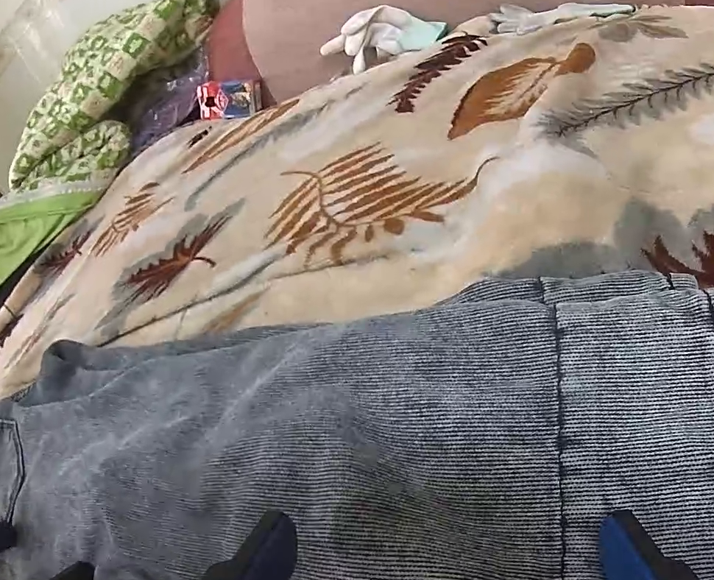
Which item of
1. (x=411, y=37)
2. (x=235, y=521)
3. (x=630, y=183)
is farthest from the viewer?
(x=411, y=37)

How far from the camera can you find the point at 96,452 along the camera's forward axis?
0.21 metres

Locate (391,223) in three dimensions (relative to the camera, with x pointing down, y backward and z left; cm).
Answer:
(-3.7, -25.1, -1.9)

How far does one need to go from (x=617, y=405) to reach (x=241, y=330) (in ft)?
0.59

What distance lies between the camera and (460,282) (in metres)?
0.18

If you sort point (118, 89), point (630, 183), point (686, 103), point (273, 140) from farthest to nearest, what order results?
1. point (118, 89)
2. point (273, 140)
3. point (686, 103)
4. point (630, 183)

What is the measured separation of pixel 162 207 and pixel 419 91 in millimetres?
306

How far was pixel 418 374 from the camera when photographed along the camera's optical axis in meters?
0.15

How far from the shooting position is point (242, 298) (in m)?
0.27

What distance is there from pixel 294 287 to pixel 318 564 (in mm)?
159

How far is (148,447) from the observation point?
0.608ft

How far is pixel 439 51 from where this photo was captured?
1.562ft

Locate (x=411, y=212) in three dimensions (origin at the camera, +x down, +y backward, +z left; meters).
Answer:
(-0.045, -0.256, -0.030)

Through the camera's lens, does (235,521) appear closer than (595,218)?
Yes

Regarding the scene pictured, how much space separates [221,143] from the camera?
584 mm

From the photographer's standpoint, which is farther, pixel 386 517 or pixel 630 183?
pixel 630 183

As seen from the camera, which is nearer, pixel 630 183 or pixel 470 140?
pixel 630 183

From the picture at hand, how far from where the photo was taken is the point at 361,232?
0.26 meters

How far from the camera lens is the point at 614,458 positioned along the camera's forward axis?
10.1 centimetres

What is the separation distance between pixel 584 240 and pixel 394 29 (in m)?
0.51

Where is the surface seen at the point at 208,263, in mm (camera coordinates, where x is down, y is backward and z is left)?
(-23, -325, 110)

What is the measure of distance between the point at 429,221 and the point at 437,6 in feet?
1.53

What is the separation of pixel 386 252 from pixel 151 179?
0.51 m
